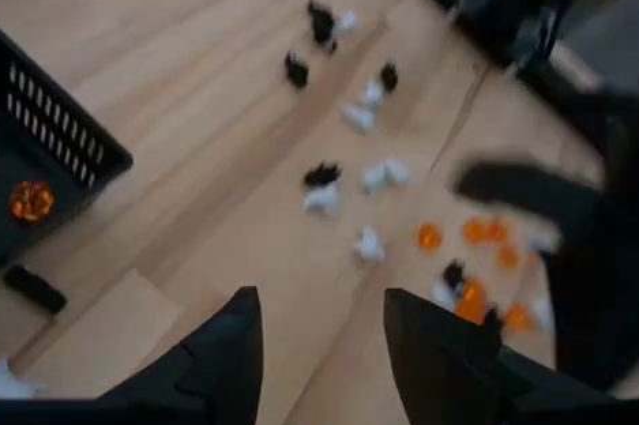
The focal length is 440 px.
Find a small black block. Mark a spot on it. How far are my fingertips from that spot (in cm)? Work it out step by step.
Where the fingertips would meet: pixel (332, 311), depth ≈ 11.0 cm
Small black block: pixel (33, 288), depth ≈ 23.8 cm
Ahead = object depth - fingertip depth = 23.8 - 11.0 = 12.8 cm
Right of the fingertips ≈ -15.0 cm
Down from the fingertips ≈ 1.0 cm
Straight-line distance = sqrt(ahead^2 + right^2 + down^2) = sqrt(12.8^2 + (-15.0)^2 + 1.0^2) = 19.7 cm
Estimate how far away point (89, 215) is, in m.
0.279
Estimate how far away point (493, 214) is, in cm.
45.3
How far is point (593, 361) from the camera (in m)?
0.202
